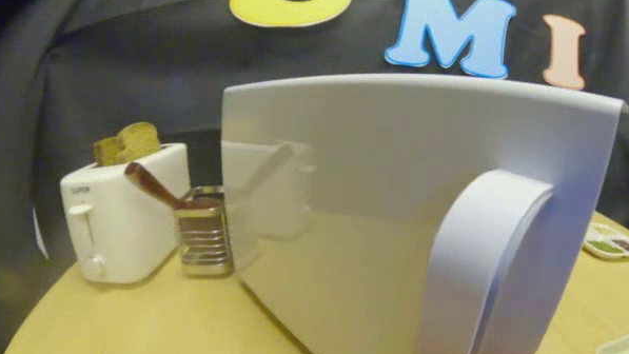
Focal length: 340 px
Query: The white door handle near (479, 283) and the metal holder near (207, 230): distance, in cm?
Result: Roughly 39.5cm.
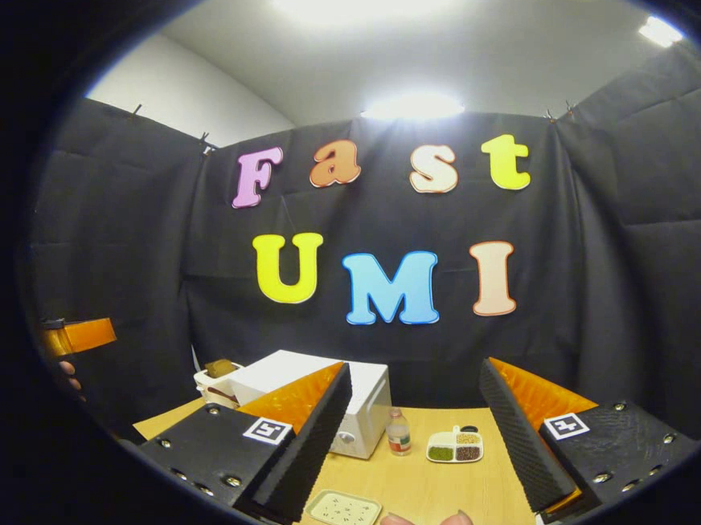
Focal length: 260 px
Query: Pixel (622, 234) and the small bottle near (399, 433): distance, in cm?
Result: Roughly 85.6cm.
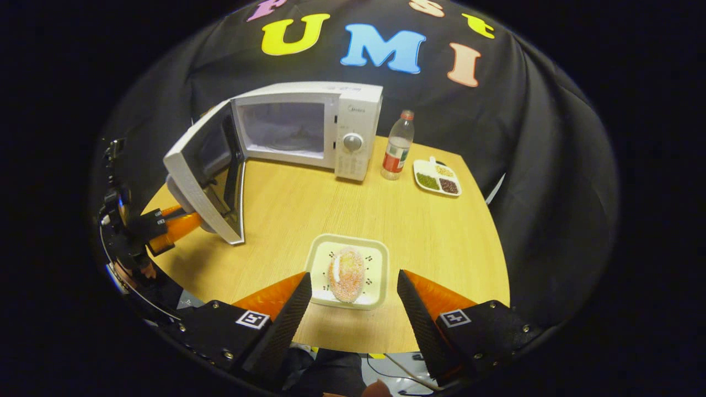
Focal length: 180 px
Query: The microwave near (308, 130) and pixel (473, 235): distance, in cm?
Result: Roughly 54.0cm.
